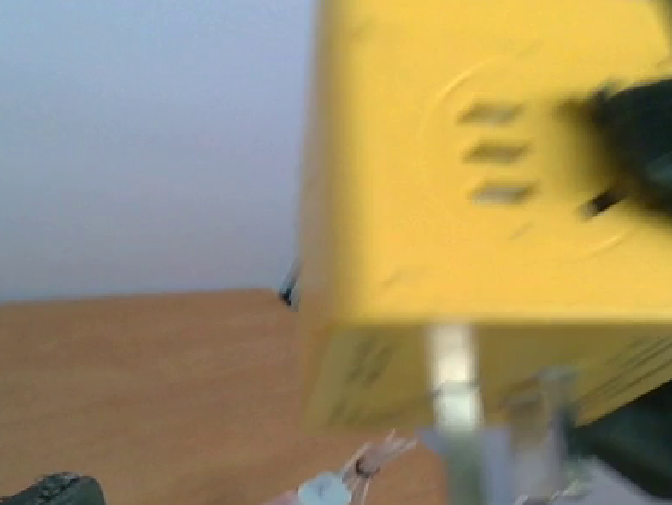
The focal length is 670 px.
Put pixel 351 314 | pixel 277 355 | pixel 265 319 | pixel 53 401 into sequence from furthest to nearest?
pixel 265 319, pixel 277 355, pixel 53 401, pixel 351 314

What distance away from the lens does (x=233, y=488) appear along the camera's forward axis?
60.4 cm

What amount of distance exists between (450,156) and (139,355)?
0.66 m

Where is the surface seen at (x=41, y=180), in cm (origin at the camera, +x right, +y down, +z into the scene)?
(-26.4, -6.4, 63.8)

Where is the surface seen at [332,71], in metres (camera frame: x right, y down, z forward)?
(0.000, -0.026, 0.098)

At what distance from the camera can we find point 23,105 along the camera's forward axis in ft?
1.91

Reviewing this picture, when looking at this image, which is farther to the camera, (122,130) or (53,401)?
(122,130)

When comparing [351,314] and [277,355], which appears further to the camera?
[277,355]

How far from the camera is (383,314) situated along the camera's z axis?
0.08 metres

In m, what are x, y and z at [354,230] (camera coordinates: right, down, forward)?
(0.003, -0.003, 0.085)

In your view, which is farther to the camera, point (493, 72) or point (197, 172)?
point (197, 172)

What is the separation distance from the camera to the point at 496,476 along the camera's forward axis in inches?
31.01

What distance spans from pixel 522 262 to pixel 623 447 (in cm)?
8.1

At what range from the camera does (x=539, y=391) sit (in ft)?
0.34

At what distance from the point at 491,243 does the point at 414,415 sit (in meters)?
0.04

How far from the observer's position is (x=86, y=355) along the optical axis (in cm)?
67.2

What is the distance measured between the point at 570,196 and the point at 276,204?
79.2cm

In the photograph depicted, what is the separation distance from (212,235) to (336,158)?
75.3cm

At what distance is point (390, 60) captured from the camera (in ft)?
0.32

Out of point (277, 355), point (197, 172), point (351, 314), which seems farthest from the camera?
point (277, 355)

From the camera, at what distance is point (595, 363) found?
98mm

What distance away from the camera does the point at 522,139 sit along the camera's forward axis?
0.09m

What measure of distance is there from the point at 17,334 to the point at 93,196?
148mm
